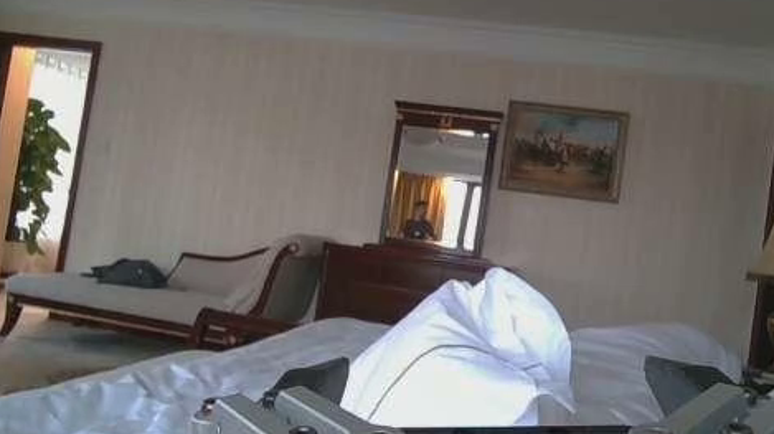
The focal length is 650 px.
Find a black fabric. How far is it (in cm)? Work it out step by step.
Position in the image: (124, 271)
Opposite edges: (89, 273), (160, 273)
Span in pixels = 160 - 89 = 71 px
True span ~ 45.4 cm
Depth = focal length * true span / span in pixels = 650 * 45.4 / 71 = 415.6 cm
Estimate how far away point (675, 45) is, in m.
4.134
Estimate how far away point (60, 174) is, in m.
5.099
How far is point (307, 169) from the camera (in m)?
4.413
